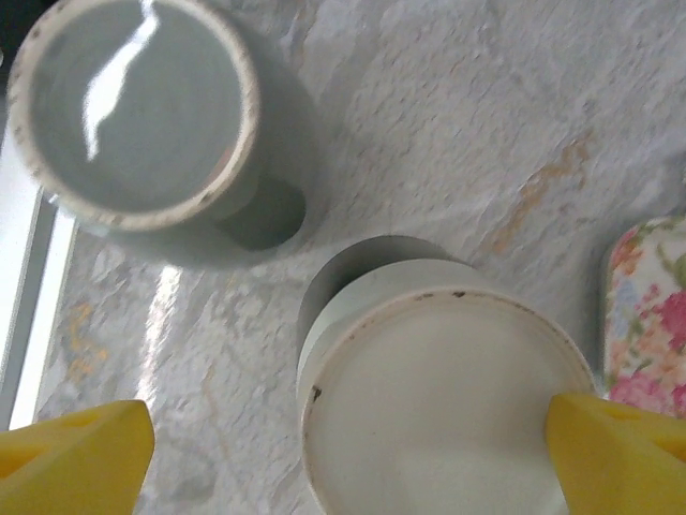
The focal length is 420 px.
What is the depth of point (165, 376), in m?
0.19
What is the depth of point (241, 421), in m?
0.19
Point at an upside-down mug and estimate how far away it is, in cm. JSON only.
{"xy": [440, 397], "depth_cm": 9.1}
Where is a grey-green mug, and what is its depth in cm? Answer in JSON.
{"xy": [134, 108], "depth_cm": 9.0}
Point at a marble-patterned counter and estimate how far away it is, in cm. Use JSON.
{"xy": [430, 128], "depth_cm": 18.8}
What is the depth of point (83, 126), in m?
0.09
